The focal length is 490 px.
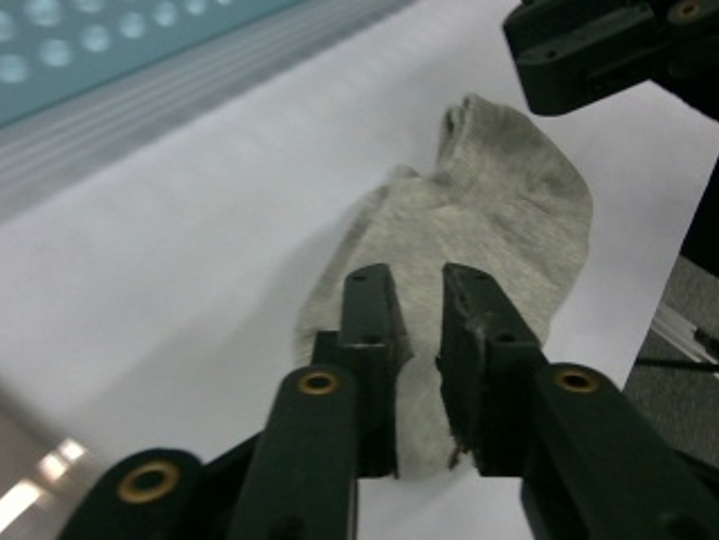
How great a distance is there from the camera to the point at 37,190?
0.533 feet

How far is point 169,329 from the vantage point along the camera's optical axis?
0.492 ft

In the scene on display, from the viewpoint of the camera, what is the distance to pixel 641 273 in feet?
0.70

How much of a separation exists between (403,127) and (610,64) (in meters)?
0.10

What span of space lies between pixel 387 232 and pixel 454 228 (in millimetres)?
27

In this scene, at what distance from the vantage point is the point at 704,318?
107.4 centimetres

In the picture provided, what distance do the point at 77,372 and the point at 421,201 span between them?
0.12 metres

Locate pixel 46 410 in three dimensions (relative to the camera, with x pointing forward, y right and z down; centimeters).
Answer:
(13.0, -8.3, 3.7)

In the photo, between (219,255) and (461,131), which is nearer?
(219,255)

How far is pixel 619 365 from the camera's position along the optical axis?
18.5cm

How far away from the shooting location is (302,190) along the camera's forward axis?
191mm

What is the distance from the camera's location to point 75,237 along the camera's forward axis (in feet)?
0.52

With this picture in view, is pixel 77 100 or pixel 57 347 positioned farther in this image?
pixel 77 100

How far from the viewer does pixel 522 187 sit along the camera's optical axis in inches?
7.84

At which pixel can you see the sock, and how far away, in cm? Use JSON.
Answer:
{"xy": [486, 214], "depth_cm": 19.1}

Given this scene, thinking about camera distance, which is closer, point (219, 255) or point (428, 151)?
point (219, 255)

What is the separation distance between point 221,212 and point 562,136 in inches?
7.02

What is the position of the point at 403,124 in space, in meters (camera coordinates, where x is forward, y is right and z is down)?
(0.226, 0.021, -0.068)
